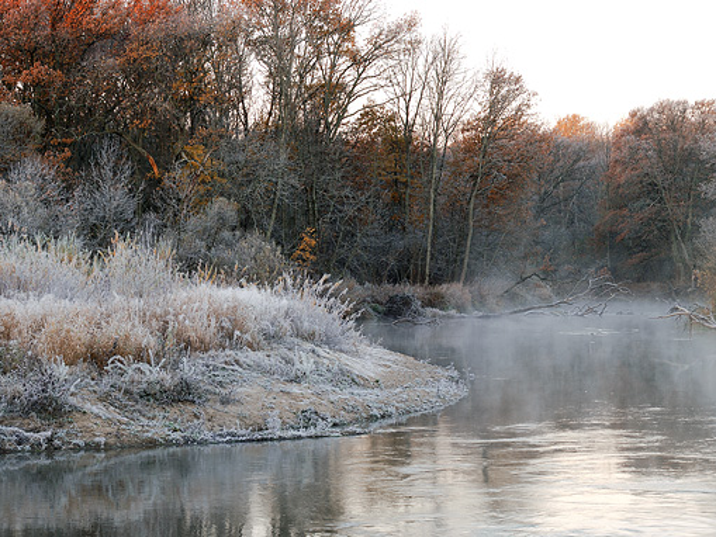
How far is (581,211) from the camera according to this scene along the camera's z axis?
61974mm

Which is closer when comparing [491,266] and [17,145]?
[17,145]

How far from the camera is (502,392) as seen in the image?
53.1ft

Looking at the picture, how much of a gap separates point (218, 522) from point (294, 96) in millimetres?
33672

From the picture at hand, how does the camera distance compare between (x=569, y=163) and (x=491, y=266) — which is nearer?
(x=491, y=266)

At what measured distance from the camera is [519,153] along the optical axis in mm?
45396

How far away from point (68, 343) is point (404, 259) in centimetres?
3370

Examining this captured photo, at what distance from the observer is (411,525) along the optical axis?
7120 millimetres

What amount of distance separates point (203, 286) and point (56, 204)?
19.4 meters

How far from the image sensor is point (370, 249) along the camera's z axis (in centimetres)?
4436

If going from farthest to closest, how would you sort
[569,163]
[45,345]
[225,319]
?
[569,163], [225,319], [45,345]

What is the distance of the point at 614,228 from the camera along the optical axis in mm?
58314

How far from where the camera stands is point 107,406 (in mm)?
11358

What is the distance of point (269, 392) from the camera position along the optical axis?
13.0 m

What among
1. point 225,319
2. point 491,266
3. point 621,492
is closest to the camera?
point 621,492

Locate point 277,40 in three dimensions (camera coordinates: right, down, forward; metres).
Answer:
(-2.78, -7.96, 37.79)

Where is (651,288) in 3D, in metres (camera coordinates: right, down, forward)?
(15.42, 1.07, 55.79)

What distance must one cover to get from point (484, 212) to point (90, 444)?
125ft

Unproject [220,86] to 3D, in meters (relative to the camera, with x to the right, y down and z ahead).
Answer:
(-4.87, -6.46, 38.60)

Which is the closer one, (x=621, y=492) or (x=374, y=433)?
(x=621, y=492)

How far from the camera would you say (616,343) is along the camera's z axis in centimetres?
2759

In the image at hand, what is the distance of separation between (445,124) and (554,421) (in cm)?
3235

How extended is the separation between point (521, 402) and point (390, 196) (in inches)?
1252
